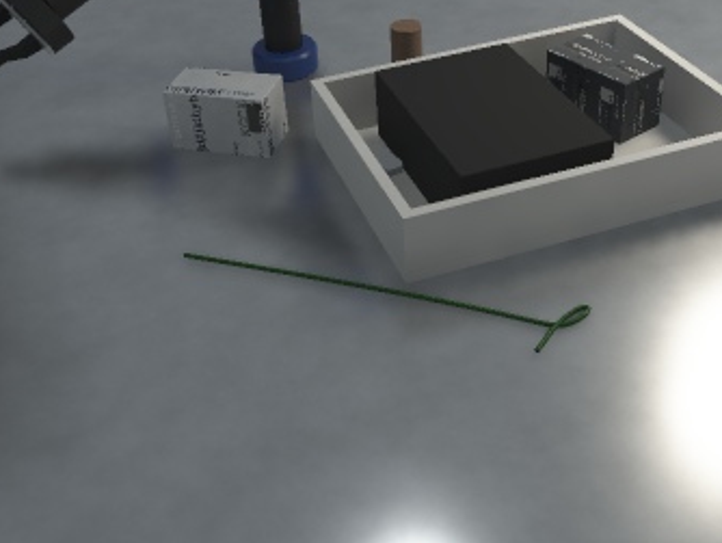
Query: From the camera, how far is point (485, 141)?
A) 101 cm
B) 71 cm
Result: A
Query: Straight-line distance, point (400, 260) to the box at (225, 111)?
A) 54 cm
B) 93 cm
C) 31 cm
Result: C
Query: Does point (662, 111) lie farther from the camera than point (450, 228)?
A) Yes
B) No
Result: A
